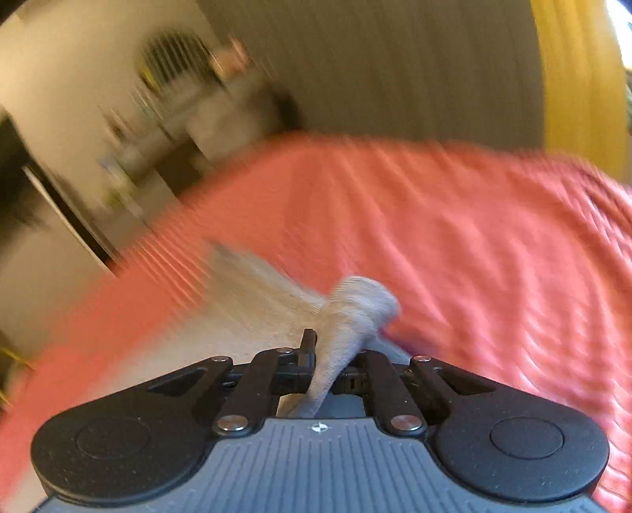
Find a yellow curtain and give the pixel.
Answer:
(576, 79)

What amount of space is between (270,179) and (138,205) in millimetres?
1136

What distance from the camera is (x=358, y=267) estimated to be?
245mm

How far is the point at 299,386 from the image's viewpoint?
9.1cm

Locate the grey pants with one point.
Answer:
[355,311]

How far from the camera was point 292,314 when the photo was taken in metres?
0.207

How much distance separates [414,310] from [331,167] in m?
0.259

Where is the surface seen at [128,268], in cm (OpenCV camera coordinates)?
(-33.5, -0.1, 43.7)

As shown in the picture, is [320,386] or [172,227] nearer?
[320,386]

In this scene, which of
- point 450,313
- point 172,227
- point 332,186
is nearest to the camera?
point 450,313

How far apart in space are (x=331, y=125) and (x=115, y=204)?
44.48 inches

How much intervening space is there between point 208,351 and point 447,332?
178 millimetres

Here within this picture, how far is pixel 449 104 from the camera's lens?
2.816 feet

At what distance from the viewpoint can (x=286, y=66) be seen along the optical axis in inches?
48.09

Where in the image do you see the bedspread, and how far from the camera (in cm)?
(474,245), 22.5 cm

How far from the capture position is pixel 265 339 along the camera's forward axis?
0.201 meters

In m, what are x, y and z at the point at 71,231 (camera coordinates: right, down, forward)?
(-1.304, -0.198, 1.132)

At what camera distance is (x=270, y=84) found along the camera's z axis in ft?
3.944

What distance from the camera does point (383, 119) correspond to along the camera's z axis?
112.2cm

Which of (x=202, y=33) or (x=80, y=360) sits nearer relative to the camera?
(x=80, y=360)
